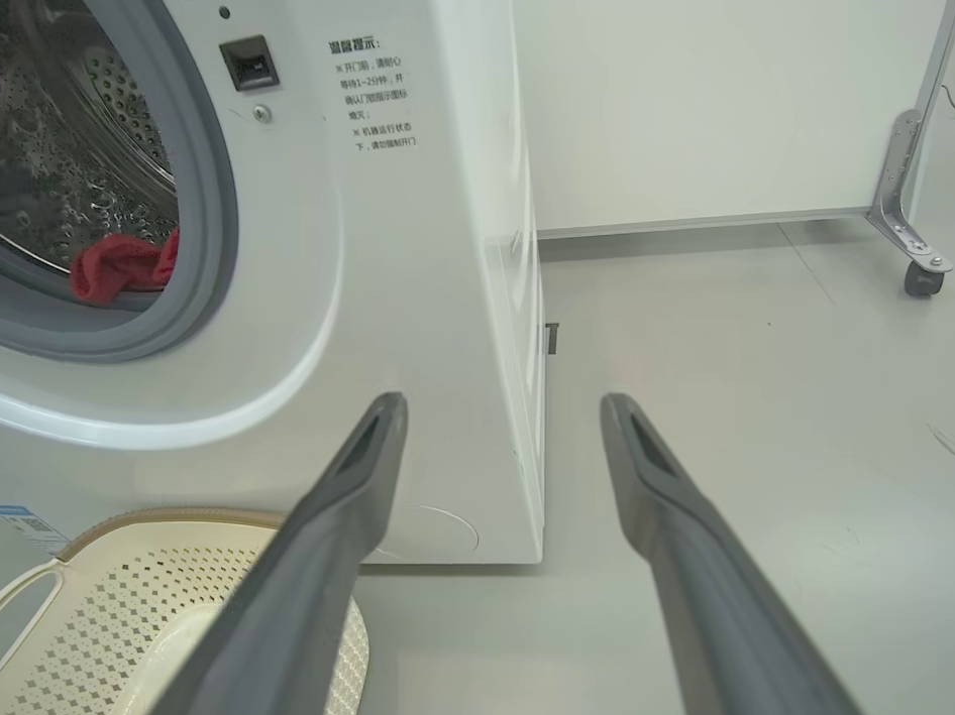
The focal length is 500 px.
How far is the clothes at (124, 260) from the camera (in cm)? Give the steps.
True size ≈ 4.6 cm
Edge pixels: (122, 234), (127, 291)
Apparent size = √((127 - 122)² + (291 - 234)²) = 57 px
Depth = focal length · true size / apparent size = 500 · 4.6 / 57 = 40.4 cm
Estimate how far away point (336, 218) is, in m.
0.26
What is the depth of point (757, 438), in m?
0.58
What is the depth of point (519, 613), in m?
0.47
